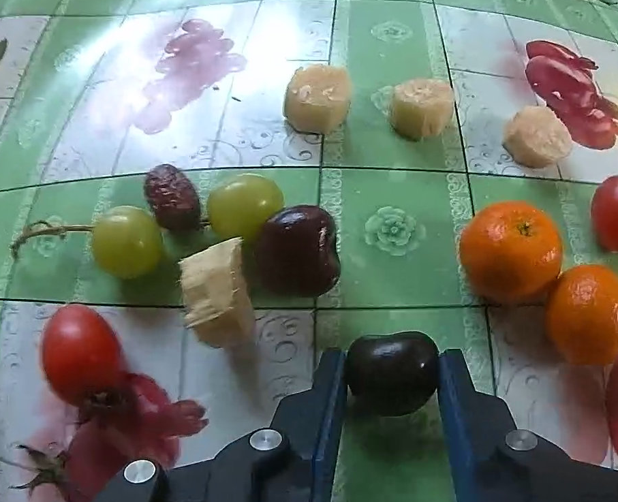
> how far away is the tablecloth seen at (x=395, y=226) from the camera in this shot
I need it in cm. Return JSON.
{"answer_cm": 16}
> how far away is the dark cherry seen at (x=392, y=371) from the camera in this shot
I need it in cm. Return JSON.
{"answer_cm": 11}
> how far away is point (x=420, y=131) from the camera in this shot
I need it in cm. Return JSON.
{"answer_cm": 17}
